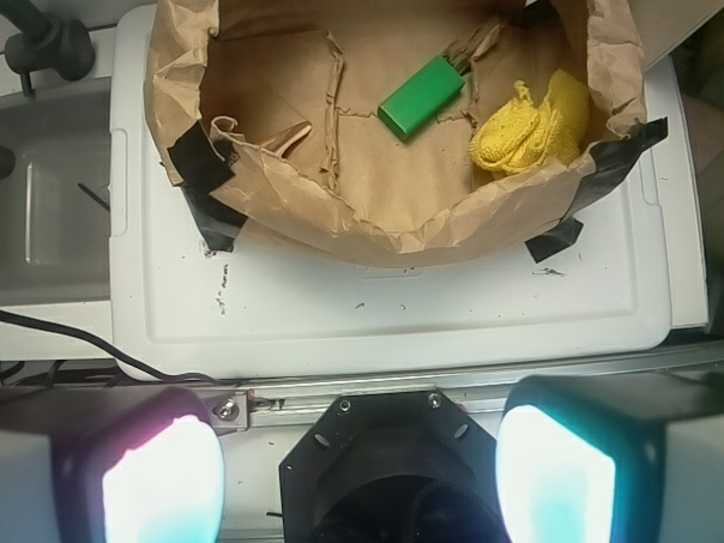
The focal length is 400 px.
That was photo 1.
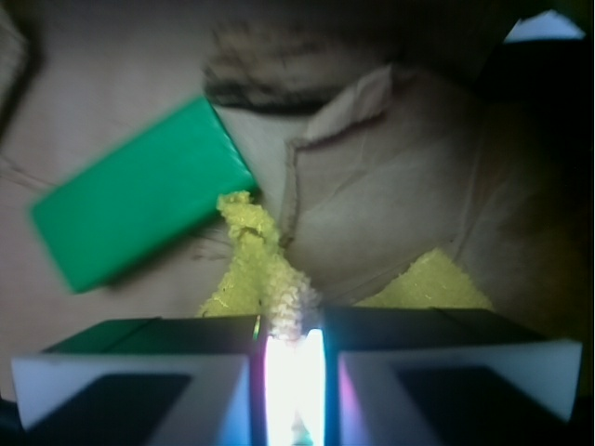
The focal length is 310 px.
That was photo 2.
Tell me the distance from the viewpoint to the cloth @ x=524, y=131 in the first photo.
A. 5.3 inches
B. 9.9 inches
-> B
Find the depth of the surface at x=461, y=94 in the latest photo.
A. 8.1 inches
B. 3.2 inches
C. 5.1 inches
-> B
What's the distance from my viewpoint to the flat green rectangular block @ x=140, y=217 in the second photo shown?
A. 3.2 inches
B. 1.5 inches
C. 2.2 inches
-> A
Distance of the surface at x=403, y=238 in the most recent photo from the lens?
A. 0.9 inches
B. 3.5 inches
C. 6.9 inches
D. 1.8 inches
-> B
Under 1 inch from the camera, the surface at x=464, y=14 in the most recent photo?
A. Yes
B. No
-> B
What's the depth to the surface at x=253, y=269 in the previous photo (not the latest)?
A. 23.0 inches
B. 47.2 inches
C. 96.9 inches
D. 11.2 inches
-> D
